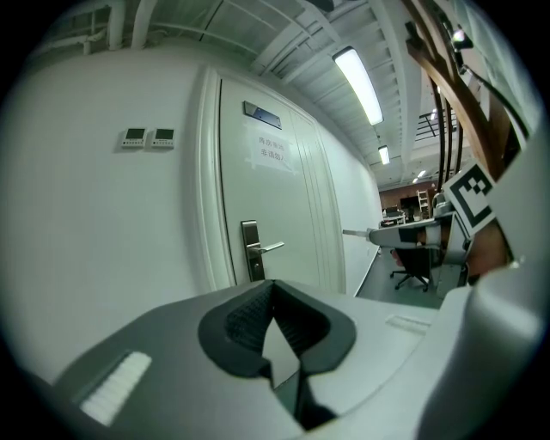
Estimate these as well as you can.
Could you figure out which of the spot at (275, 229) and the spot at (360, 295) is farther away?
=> The spot at (360, 295).
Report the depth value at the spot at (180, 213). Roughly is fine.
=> About 14 inches.
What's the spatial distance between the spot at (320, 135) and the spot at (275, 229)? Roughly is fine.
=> About 43 inches.
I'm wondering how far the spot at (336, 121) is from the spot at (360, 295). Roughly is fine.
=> About 98 inches.
